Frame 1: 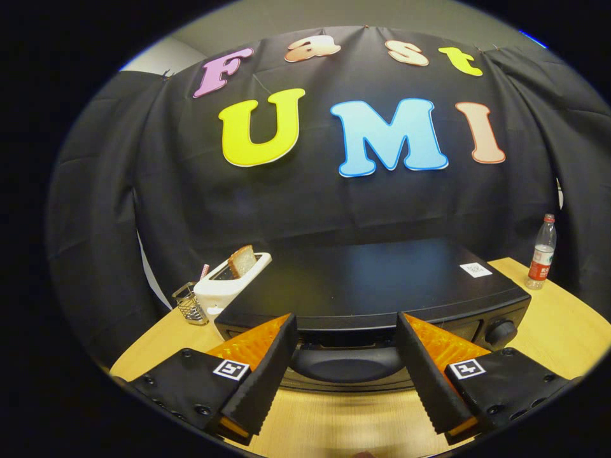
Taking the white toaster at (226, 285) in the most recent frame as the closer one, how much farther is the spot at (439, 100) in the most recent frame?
16.1 centimetres

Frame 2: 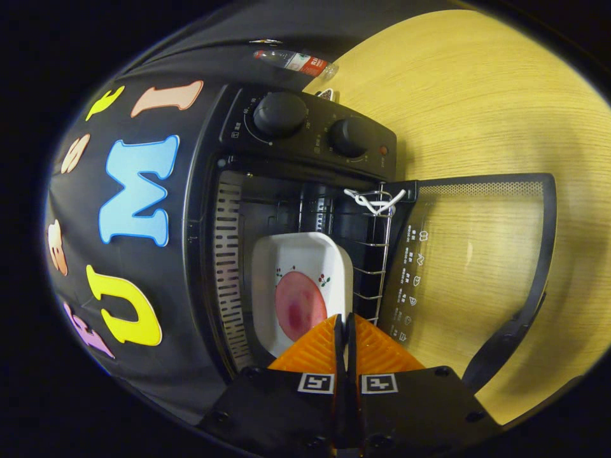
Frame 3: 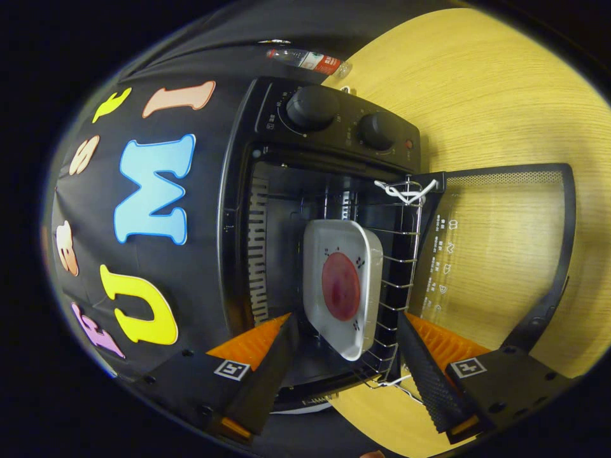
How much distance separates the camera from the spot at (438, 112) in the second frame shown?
14.5 centimetres

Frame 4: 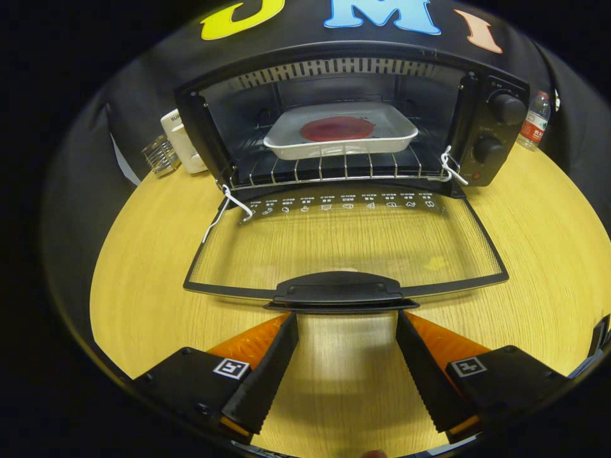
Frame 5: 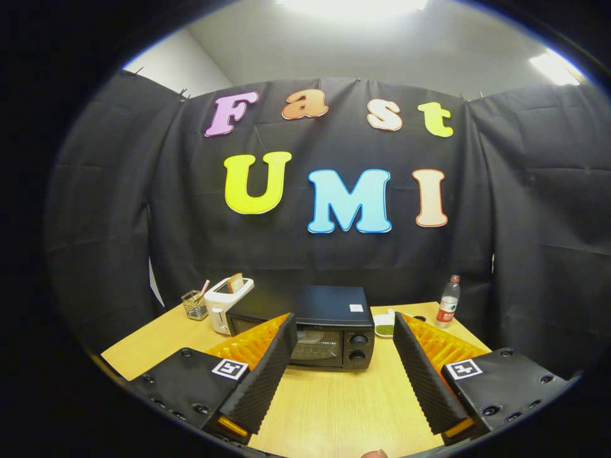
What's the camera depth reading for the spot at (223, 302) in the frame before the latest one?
18.1 centimetres

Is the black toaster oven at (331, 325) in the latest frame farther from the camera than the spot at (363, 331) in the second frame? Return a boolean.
true

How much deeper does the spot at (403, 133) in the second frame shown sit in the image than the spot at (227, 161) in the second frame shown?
6.5 centimetres

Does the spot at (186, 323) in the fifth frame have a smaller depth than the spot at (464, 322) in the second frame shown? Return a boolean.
false

